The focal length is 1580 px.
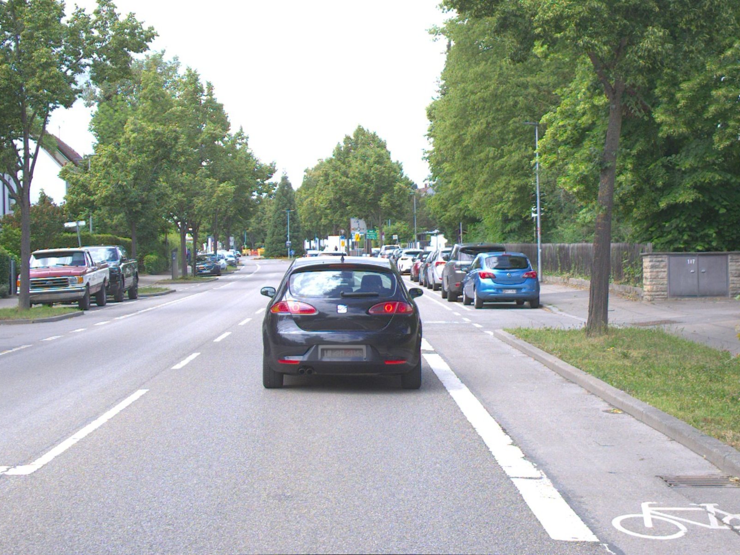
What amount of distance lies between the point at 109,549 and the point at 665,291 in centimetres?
3279

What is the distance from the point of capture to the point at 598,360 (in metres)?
21.1

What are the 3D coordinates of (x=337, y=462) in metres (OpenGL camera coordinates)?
(-0.23, -1.32, -11.44)

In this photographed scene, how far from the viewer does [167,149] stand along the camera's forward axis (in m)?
62.9

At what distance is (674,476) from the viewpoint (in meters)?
11.0

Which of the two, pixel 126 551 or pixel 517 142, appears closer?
pixel 126 551

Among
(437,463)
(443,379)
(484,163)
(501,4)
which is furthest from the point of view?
(484,163)

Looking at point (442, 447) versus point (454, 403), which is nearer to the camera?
point (442, 447)

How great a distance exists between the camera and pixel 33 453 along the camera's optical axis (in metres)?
11.9

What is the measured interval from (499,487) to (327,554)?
2.58 metres

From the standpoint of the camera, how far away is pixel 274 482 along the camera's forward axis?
407 inches

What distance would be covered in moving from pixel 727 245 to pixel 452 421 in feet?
90.6

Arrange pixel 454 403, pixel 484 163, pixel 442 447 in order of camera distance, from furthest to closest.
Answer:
pixel 484 163 → pixel 454 403 → pixel 442 447

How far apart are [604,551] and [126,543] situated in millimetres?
2469

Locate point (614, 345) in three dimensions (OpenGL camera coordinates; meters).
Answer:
(3.67, -1.01, -23.81)

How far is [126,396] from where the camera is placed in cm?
1637

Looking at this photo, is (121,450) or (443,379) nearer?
(121,450)

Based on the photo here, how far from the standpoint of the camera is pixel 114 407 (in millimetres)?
15330

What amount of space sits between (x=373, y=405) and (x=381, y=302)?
111cm

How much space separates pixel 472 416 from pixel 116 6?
95.8ft

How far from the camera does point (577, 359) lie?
20868 millimetres

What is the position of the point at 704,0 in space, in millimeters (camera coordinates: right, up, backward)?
(4676, 3843, -22162)

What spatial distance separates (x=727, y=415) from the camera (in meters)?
13.8
